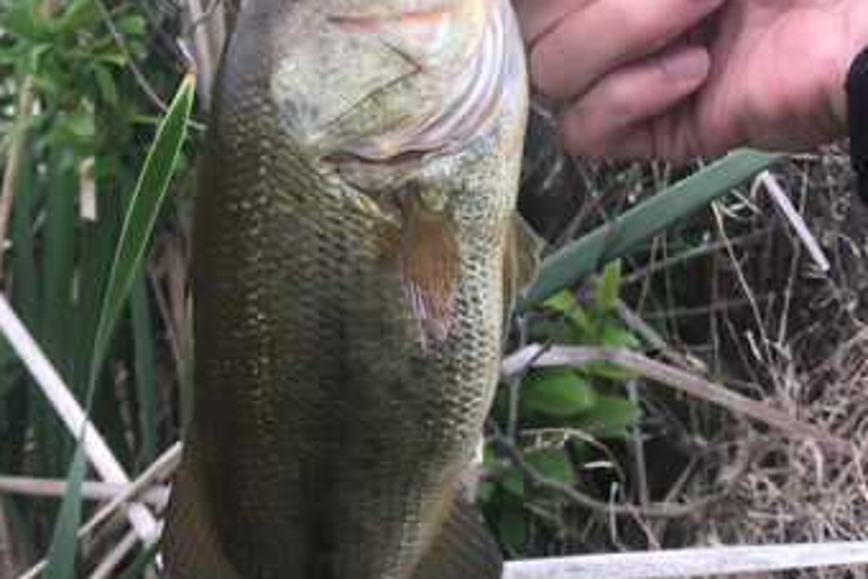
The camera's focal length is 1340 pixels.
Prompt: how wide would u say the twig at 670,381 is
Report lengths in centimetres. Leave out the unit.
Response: 0.8

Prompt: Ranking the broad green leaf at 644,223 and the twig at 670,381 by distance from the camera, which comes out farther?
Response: twig

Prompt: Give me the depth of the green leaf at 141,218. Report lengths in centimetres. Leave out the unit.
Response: 41.7

